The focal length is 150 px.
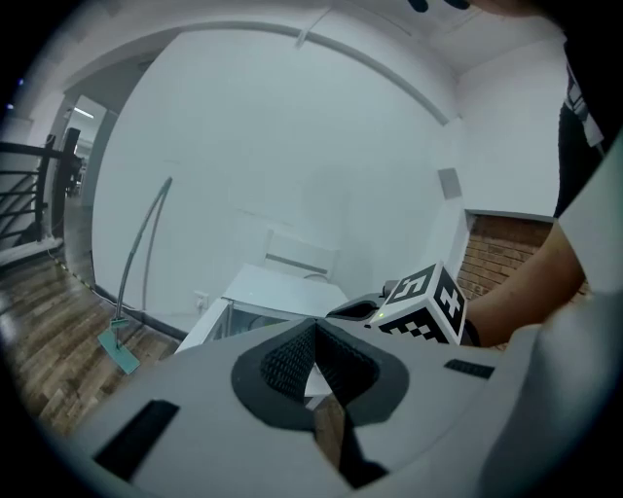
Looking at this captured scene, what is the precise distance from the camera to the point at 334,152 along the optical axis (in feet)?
2.092

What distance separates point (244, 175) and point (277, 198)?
7.28 inches

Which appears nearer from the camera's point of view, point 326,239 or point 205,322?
point 205,322

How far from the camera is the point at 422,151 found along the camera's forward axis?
737 mm

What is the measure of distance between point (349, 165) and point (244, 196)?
528 mm

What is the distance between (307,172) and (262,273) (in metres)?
0.492

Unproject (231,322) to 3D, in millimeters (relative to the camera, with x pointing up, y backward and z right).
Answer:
(-216, -368, -236)

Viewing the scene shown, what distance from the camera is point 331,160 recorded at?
2.112 ft

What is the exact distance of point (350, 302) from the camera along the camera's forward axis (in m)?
0.247

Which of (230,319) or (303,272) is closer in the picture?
(230,319)

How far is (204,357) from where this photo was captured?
51 mm

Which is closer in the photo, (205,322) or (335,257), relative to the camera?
(205,322)

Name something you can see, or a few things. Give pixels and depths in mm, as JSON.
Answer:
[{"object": "microwave", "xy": [277, 289], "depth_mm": 485}]

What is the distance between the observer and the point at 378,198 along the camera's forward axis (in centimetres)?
73.8

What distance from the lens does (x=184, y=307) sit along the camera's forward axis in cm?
63.9

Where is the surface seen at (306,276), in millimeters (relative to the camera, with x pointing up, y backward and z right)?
(-141, -717, -32)

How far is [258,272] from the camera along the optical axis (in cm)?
56.1

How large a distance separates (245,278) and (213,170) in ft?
1.675
